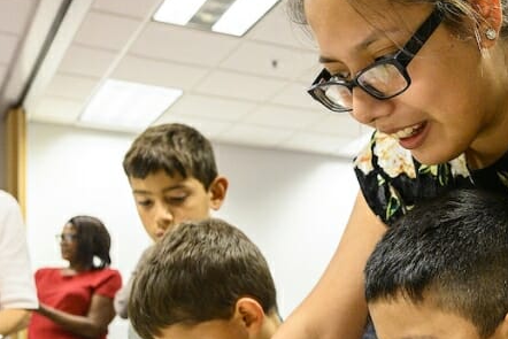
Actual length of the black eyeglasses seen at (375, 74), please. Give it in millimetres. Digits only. 133
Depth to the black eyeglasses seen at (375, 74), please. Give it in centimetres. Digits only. 95.2
